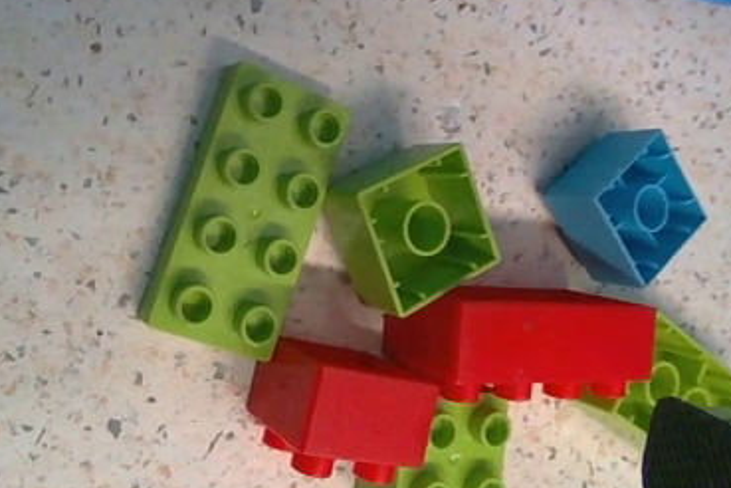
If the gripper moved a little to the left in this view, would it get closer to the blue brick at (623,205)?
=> No
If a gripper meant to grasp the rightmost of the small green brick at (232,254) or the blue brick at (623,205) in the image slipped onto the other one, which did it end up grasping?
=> The small green brick
